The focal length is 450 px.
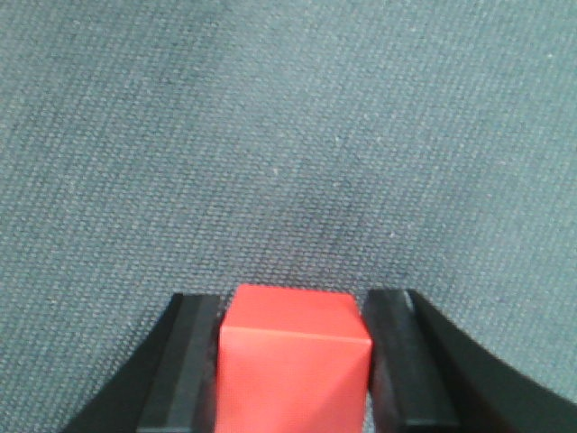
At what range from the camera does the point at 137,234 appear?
13.5 centimetres

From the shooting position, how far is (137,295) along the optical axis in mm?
134

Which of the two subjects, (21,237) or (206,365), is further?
(21,237)

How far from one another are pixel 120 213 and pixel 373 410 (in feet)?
0.292

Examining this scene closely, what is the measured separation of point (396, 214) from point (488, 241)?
3.1 centimetres

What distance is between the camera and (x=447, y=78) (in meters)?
0.146

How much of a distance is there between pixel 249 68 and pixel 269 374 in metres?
0.091

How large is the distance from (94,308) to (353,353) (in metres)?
0.081

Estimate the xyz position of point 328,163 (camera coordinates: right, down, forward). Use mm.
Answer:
(13, -12, 141)

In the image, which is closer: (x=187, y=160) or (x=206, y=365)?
(x=206, y=365)

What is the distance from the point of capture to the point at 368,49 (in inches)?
5.66

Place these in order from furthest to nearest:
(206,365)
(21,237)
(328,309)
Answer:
(21,237), (328,309), (206,365)

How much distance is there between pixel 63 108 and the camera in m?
0.134

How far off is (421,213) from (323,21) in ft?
0.226

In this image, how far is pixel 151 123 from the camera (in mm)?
137

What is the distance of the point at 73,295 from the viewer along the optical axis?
0.434ft

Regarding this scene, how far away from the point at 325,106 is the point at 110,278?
0.276 feet

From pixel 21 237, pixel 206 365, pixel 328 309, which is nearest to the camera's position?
pixel 206 365

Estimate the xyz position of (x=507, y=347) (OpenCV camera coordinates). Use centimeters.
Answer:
(7.0, 4.7, 14.4)

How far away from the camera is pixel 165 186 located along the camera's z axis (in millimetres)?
136

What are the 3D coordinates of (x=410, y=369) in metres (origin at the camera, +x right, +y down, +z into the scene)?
(0.023, 0.032, 0.084)

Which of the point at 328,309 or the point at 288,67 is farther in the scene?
the point at 288,67

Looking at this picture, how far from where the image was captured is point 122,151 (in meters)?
0.135
